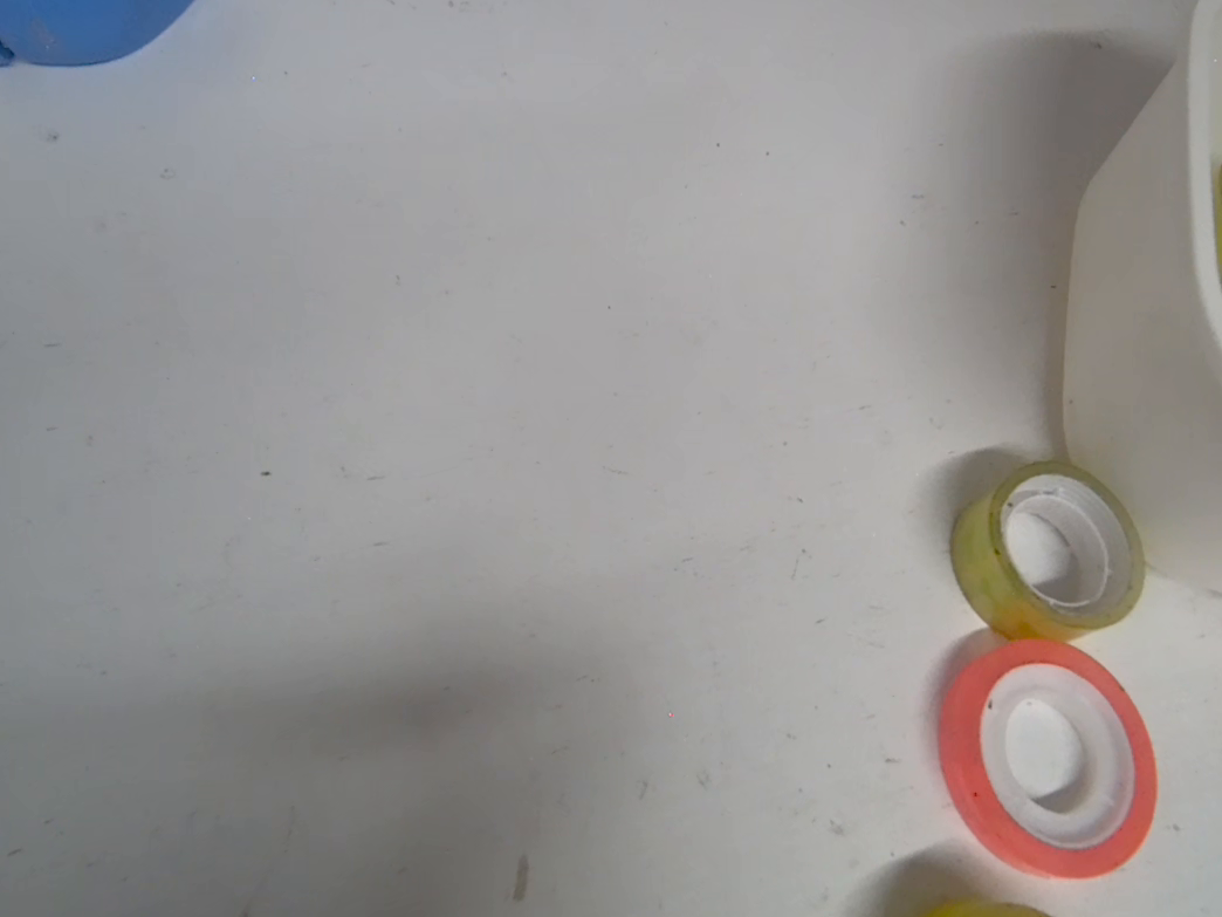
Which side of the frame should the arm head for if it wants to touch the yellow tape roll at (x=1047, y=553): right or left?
right
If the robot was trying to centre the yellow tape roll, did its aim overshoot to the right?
no
